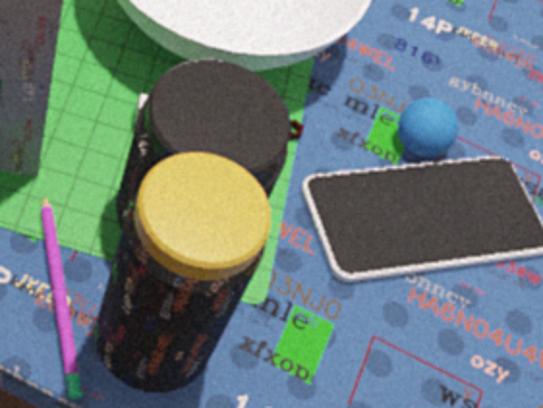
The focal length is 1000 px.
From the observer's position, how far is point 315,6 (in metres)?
0.723

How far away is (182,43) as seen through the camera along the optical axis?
24.48 inches

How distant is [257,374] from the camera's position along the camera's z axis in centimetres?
57.6

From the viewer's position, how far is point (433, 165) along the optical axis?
0.687 metres

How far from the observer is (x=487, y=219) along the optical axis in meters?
0.673

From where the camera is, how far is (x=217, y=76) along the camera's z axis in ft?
1.795

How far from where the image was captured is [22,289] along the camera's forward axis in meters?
0.563

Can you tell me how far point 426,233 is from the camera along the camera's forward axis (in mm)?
653

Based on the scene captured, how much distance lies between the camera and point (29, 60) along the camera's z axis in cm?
51.5
